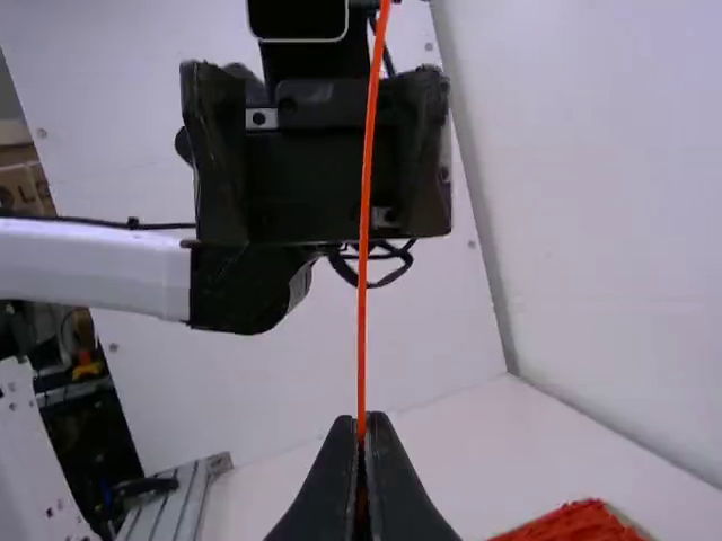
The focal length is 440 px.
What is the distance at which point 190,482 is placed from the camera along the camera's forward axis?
0.782 metres

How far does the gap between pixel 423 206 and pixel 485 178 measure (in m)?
0.817

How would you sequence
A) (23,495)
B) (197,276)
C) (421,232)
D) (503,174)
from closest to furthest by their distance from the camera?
(421,232), (197,276), (23,495), (503,174)

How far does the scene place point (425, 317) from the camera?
3.059ft

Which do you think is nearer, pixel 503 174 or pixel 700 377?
pixel 700 377

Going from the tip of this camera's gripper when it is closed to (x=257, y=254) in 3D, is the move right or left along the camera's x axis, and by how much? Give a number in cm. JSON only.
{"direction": "left", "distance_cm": 6.3}

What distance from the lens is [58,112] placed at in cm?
75.5

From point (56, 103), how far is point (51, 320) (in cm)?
122.3

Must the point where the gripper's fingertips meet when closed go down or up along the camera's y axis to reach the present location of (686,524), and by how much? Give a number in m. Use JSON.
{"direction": "down", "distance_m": 0.248}

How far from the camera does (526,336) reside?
92.4 cm

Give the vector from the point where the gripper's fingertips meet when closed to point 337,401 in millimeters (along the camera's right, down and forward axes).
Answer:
(-51, 223, 809)

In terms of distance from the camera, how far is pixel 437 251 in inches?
36.50

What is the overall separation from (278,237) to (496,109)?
75.4 cm

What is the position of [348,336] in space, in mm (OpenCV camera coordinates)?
(-29, 123, 897)

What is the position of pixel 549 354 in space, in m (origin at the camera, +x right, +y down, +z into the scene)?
(0.363, 0.153, 0.853)

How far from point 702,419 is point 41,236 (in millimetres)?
731

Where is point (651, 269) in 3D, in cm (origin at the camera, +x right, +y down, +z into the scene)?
(38.1, -0.8, 57.9)

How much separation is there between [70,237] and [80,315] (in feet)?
5.364

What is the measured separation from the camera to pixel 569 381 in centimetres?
81.3

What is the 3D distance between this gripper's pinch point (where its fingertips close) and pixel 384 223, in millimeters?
118

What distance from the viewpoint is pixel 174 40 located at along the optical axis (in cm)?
77.9

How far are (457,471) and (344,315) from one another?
14.03 inches

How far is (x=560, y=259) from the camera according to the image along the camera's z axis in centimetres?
75.8

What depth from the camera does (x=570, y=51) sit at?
0.617m

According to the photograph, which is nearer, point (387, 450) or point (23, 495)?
point (387, 450)

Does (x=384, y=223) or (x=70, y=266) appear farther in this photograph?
(x=70, y=266)

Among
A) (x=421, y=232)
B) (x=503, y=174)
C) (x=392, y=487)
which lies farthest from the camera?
(x=503, y=174)
